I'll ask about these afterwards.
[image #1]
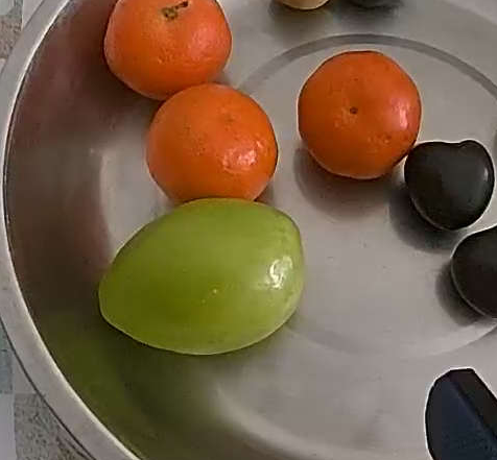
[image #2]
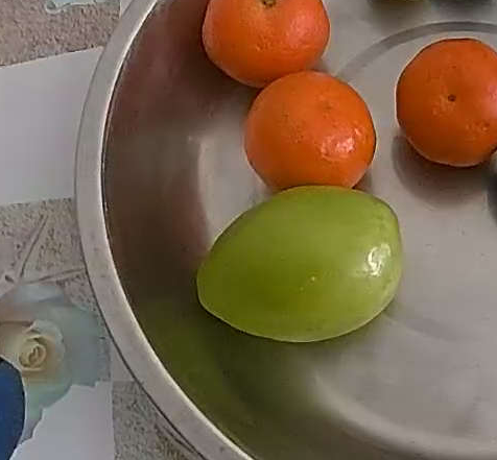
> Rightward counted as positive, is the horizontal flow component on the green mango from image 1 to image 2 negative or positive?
Positive
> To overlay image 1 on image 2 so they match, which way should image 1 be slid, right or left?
Right
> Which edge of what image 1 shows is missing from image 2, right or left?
Right
